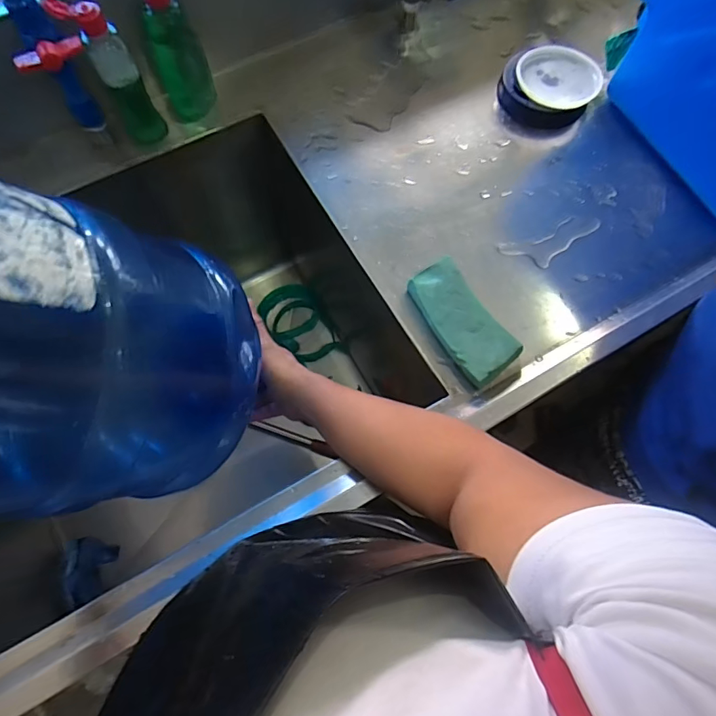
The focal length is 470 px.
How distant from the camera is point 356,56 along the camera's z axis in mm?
674

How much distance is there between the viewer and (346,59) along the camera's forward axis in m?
0.67

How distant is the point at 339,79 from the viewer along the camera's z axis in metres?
0.66

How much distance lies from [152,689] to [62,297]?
0.22 meters

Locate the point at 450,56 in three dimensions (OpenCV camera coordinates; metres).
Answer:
(0.166, -0.545, 0.846)

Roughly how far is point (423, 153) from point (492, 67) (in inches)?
8.69

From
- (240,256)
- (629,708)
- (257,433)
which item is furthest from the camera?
(240,256)

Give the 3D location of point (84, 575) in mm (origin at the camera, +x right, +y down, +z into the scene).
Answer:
(-444, 352, 760)

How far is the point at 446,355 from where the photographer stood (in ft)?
1.73

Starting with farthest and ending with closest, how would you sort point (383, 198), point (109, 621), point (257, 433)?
point (257, 433)
point (383, 198)
point (109, 621)

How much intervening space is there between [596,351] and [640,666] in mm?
422

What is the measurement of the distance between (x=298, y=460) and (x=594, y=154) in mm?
665

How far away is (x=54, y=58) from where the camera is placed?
1.524 ft

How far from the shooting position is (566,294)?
0.55 m

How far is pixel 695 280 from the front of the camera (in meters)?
0.54

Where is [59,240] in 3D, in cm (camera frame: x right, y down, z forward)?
(-19.3, -7.6, 30.4)

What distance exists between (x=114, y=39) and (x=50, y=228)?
338 mm

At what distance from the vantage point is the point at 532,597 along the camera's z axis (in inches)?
8.16

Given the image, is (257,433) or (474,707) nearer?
(474,707)

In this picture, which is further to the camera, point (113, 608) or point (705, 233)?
point (705, 233)

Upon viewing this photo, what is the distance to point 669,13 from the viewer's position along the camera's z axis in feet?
1.63

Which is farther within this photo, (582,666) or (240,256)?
(240,256)

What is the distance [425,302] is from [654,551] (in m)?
0.36
